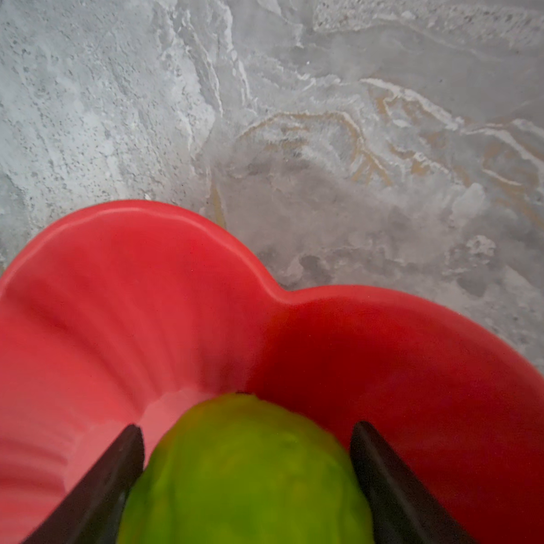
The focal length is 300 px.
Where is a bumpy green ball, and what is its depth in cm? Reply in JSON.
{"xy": [250, 474], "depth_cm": 6.9}
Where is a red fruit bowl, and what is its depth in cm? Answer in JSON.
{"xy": [134, 316], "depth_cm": 10.2}
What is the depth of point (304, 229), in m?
0.125
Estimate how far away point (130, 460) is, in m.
0.078
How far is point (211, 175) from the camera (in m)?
0.135
